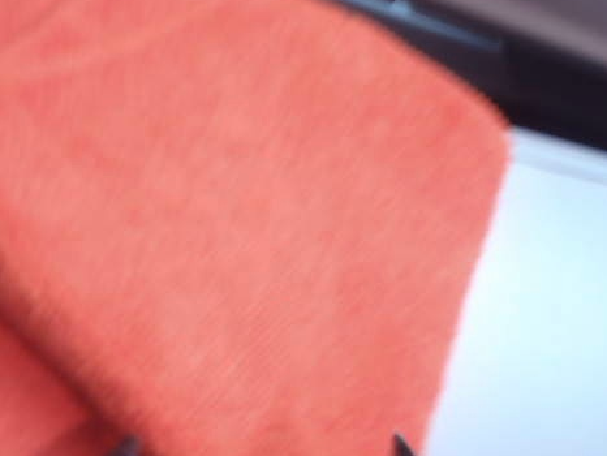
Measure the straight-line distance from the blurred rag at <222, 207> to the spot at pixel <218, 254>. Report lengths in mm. 14 millimeters
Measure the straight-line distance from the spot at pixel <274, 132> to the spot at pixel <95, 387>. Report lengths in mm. 85 millimeters
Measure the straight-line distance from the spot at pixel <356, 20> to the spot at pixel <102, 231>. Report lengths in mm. 113 millimeters
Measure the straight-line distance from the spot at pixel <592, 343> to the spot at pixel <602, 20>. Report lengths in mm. 205 millimeters
